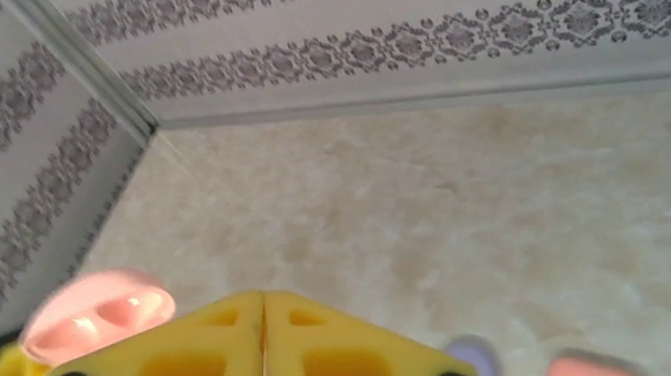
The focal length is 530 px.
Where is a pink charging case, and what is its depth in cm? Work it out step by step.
Pixel: (104, 306)
Edge pixels: (20, 341), (160, 284)
Span in the image = √((160 − 20)² + (341 − 284)²) = 151 px
True span ≈ 4.6 cm
Distance from the camera = focal length × true span ÷ span in the image = 530 × 4.6 ÷ 151 = 16.1 cm
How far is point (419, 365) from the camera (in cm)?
6.5
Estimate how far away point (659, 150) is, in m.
0.476
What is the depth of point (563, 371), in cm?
38.5
